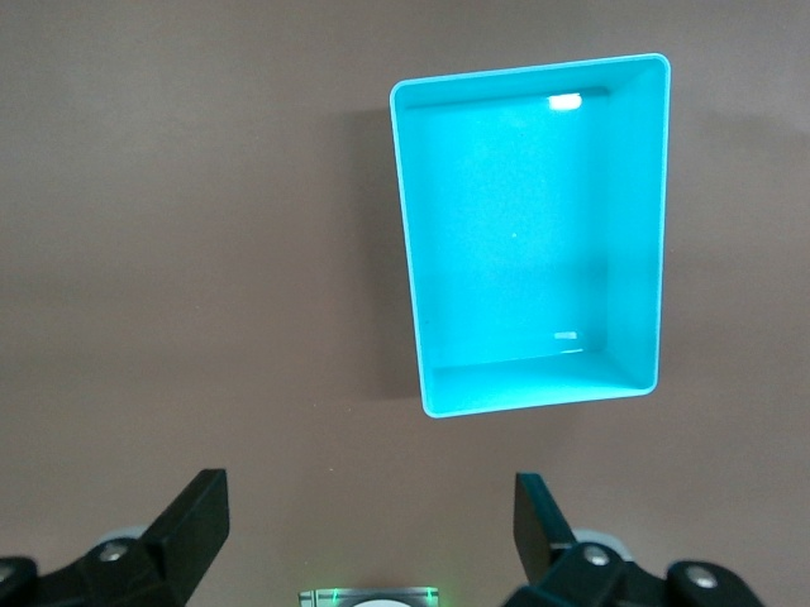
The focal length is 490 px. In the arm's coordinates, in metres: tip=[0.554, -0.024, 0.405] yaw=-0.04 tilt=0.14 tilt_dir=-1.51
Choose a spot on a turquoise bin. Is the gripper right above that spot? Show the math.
Turquoise bin: at (533, 167)
Spot straight below the gripper: (389, 267)
Offset right in the image ~ 0.158 m
Offset up in the image ~ 0.108 m
Image right, in the arm's axes = (cos(yaw), sin(yaw)) = (cos(-0.04), sin(-0.04)) = (0.999, -0.040)
Image up, in the arm's axes = (-sin(yaw), cos(yaw)) = (0.040, 0.999)
Move = offset right * image right + offset up * image up = 0.158 * (0.999, -0.040) + 0.108 * (0.040, 0.999) = (0.162, 0.102) m
New position = tip + move = (0.554, -0.024) + (0.162, 0.102) = (0.716, 0.078) m
Distance to move = sqrt(0.162**2 + 0.102**2) = 0.191 m
Lined up (within 0.02 m)? 0.191 >= 0.02, so no
